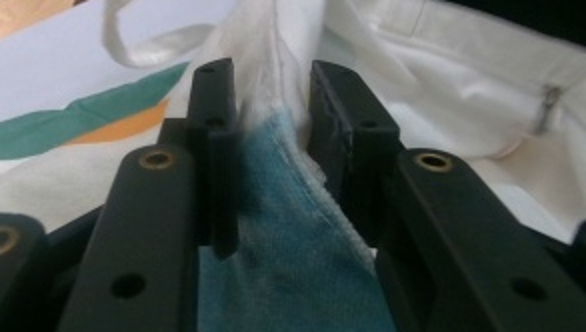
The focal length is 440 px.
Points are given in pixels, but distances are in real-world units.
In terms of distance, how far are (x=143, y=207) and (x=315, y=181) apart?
0.04 m

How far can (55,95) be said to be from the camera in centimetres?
33.9

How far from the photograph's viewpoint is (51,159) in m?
0.27

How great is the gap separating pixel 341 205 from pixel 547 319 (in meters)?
0.05

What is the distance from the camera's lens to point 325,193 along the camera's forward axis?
3.68 inches

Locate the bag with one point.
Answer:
[461,99]

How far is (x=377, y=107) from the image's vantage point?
9.6 cm

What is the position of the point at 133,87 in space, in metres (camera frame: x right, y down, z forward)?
(-0.129, -0.063, 0.334)

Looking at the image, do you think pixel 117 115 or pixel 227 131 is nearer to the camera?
pixel 227 131

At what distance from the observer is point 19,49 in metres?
0.36

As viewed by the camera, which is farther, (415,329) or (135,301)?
(415,329)

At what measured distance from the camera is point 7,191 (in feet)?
0.81

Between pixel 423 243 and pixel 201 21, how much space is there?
0.42m

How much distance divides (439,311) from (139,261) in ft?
0.14

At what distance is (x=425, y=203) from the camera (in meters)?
0.07

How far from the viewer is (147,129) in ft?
1.03

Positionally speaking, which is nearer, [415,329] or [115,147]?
[415,329]

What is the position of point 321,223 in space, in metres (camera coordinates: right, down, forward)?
(0.005, 0.012, 0.092)
